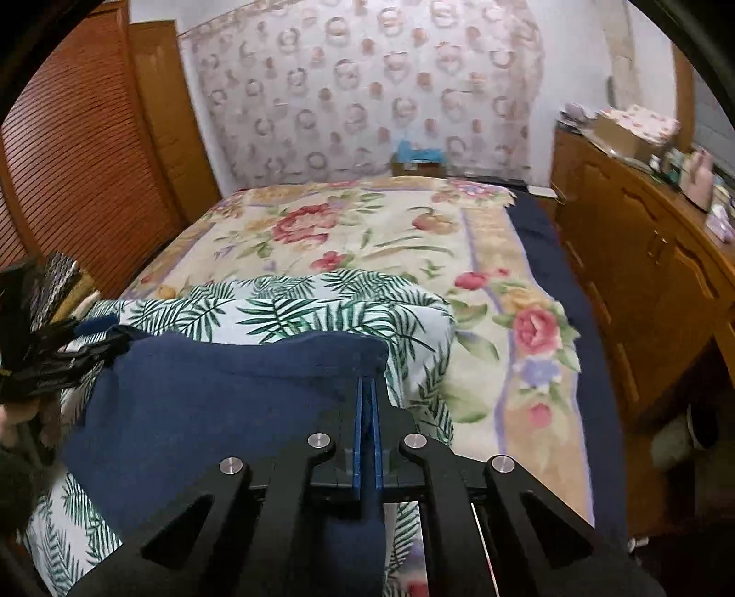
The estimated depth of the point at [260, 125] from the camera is 153.0 centimetres.
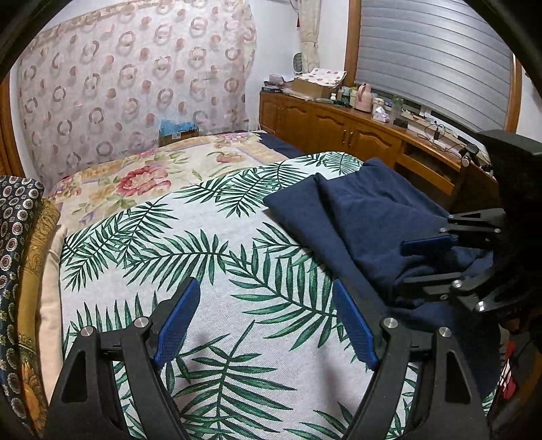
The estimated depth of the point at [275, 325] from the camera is 13.9 centimetres.
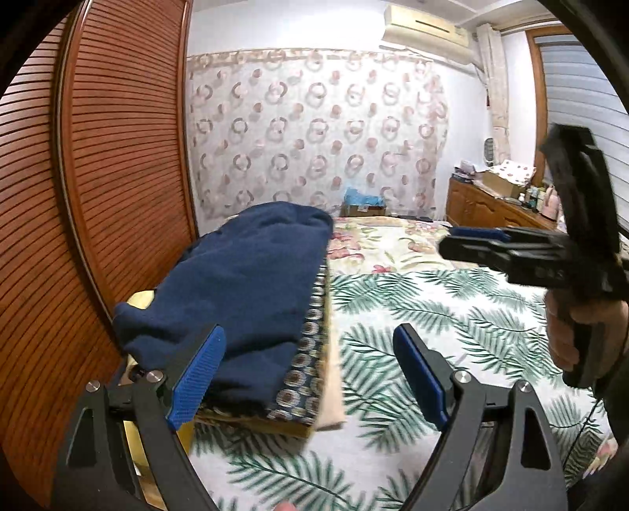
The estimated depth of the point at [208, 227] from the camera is 216.9 centimetres.
